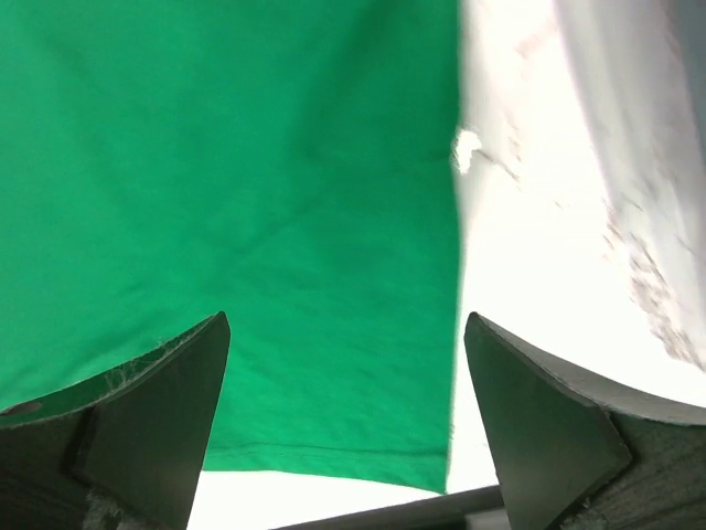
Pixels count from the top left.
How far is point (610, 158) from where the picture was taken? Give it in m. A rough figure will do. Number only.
0.17
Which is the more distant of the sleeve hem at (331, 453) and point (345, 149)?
sleeve hem at (331, 453)
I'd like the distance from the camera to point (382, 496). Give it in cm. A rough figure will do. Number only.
25
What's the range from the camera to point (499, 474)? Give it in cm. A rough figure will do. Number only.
12
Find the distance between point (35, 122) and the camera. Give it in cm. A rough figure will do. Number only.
20
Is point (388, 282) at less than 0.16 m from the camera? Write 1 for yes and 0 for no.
0
